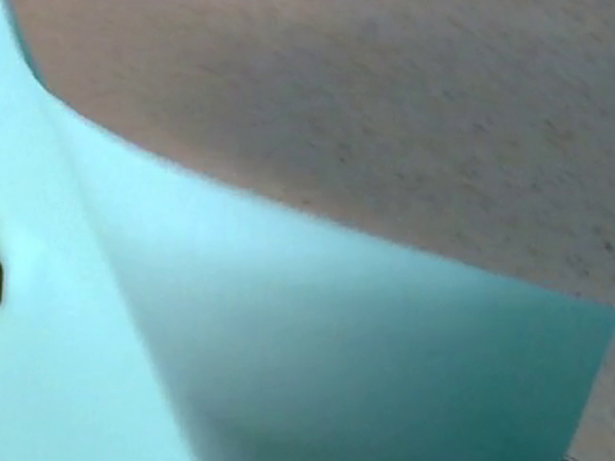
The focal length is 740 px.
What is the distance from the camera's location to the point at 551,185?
13.86 inches

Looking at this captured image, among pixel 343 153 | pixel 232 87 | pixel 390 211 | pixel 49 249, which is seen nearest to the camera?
pixel 49 249

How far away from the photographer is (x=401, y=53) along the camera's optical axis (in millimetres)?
429

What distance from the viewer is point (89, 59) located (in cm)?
58.2

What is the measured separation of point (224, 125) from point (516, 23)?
0.609 ft

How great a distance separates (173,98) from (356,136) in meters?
0.155

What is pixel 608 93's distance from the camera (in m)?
0.358

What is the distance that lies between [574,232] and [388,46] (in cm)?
16.4

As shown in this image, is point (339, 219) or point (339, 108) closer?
point (339, 219)

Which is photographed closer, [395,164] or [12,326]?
[12,326]

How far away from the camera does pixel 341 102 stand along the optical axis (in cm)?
43.5

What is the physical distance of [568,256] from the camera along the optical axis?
335 mm

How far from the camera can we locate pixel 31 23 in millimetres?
651

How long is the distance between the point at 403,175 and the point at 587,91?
0.321 ft

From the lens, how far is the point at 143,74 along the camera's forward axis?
53.9 cm

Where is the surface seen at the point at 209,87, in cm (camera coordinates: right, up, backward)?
(-6.7, 9.7, -49.7)

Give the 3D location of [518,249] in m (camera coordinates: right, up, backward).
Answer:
(0.097, -0.009, -0.347)
